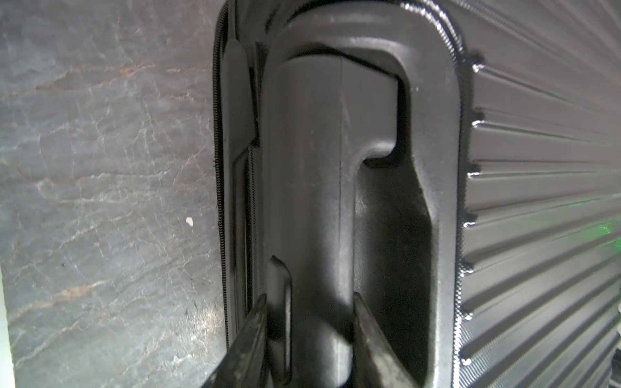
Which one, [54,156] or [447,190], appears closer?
[447,190]

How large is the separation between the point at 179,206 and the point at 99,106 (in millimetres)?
115

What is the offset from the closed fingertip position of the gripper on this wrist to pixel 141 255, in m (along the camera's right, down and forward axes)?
(-0.179, 0.016, 0.135)

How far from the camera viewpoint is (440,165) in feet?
0.270

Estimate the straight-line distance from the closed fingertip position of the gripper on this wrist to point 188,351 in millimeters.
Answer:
248

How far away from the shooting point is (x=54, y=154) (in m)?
0.200

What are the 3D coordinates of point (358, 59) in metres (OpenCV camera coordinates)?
(0.016, -0.039, 0.070)

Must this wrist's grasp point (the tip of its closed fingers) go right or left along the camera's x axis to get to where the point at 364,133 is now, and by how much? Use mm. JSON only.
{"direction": "right", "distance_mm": 18}

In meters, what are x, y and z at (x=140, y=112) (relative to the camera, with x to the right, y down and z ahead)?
(-0.175, -0.074, 0.225)

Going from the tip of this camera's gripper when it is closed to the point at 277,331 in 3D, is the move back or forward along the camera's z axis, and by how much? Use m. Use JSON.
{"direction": "back", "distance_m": 0.022}

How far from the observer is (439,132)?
0.081m

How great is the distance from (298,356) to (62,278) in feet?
0.885

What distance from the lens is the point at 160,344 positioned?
0.790 feet

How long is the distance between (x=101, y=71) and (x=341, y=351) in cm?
30.0

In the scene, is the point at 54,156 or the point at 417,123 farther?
the point at 54,156

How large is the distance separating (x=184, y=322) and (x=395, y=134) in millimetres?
295

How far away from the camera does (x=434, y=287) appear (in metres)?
0.082

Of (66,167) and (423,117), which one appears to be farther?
(66,167)

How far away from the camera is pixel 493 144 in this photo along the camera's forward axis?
10.1 cm

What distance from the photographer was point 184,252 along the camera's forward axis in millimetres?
247

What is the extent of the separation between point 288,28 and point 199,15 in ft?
0.820

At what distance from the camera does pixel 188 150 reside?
24.5 centimetres

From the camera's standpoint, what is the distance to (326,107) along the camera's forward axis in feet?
0.218

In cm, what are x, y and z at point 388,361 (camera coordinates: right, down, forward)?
(2.2, 4.6, 6.1)
